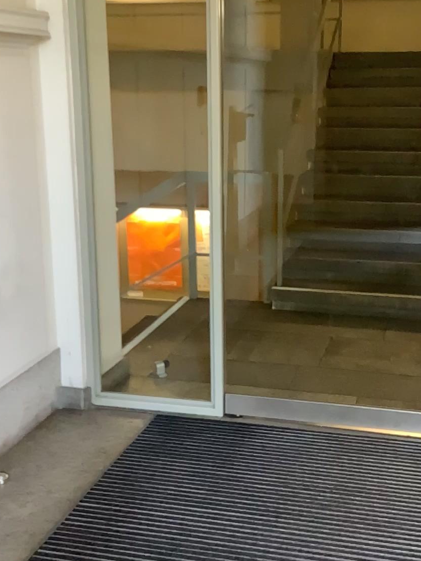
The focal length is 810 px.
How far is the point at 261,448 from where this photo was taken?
3458 mm

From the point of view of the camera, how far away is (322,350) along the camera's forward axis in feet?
15.4

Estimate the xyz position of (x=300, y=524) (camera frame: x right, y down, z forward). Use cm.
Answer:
(32, 86, 287)

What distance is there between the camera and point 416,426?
140 inches

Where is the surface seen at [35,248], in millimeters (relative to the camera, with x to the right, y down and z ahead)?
(-786, -143, 3685)

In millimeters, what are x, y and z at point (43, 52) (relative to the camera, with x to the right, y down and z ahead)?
(-735, -1001, 3569)

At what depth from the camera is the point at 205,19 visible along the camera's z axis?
3.36 metres

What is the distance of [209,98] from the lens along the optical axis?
341 centimetres

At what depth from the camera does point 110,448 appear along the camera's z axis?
3.48 meters

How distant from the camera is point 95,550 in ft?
8.95

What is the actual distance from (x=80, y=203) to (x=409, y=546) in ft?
6.81

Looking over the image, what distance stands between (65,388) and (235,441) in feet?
2.96

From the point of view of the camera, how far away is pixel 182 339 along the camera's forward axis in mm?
4932

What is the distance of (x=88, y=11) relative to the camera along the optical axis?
3681mm
